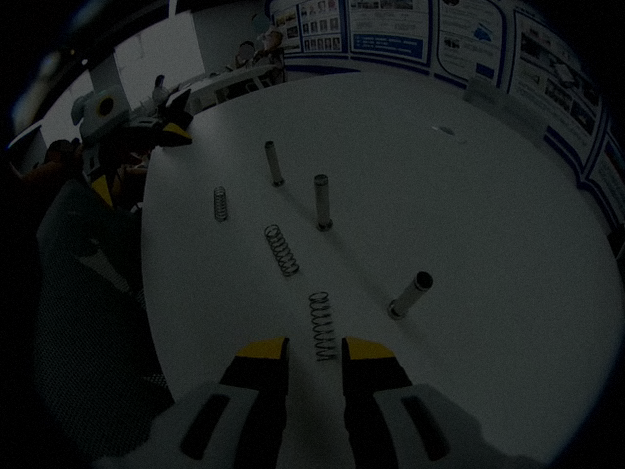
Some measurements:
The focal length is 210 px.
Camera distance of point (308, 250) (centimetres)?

18.8cm

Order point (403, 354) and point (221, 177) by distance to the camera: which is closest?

point (403, 354)

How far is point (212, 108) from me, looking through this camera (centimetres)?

56.0cm

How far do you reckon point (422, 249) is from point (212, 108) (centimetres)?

77.9cm

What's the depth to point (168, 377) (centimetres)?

11.9cm

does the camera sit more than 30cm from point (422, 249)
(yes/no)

no

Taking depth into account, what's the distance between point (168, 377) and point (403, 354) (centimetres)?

20.2cm

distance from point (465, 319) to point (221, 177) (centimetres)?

34.2cm

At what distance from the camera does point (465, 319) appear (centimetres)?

13.4cm

